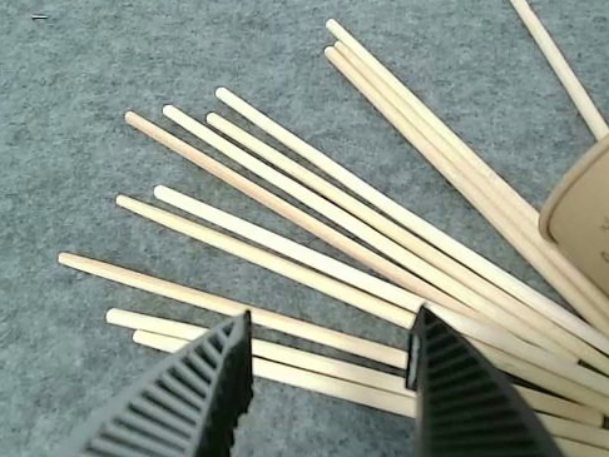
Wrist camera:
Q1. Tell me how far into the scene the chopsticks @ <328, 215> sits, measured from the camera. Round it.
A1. 0.21 metres

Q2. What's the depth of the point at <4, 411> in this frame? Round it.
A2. 0.19 metres

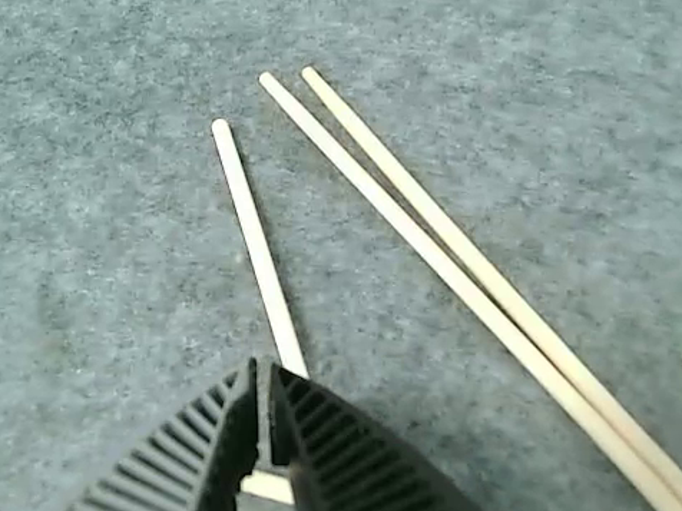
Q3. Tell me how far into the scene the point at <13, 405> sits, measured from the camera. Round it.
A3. 0.17 metres

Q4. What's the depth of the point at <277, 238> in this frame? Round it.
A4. 0.19 metres

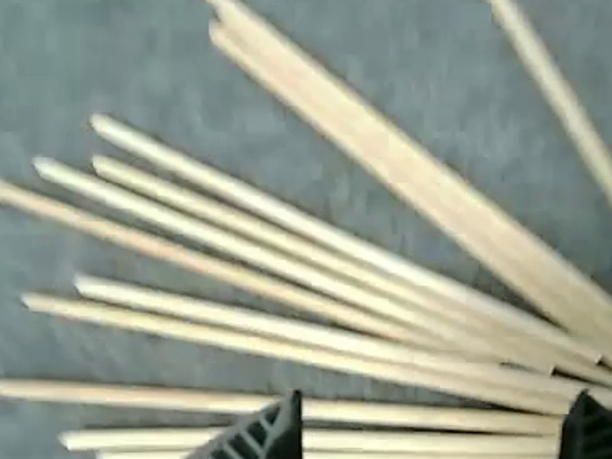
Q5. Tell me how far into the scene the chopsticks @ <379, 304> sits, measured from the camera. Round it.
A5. 0.23 metres

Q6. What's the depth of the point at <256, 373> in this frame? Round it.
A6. 0.23 metres

